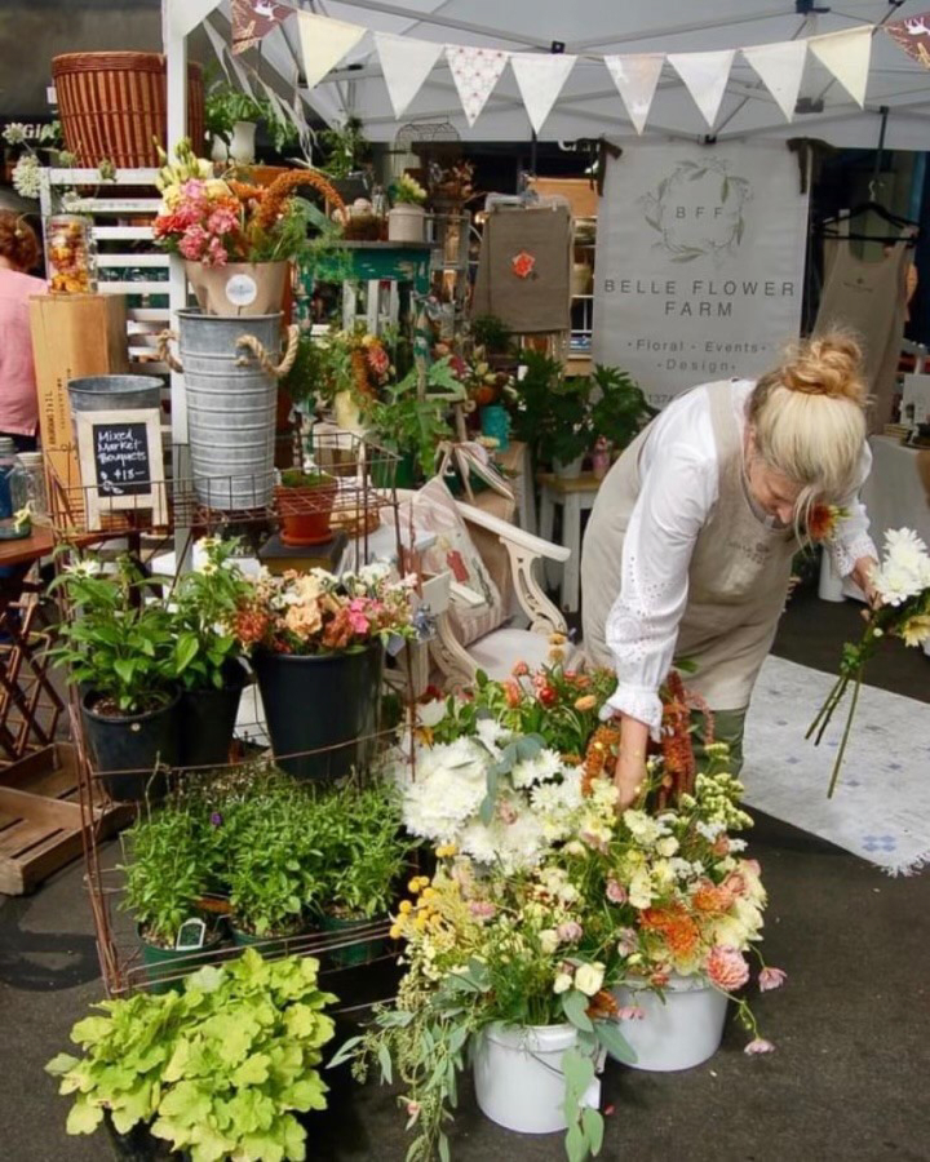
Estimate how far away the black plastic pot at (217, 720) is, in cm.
205.1
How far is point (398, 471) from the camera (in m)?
3.61
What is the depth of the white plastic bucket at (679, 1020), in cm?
213.7
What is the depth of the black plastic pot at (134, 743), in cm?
195.8
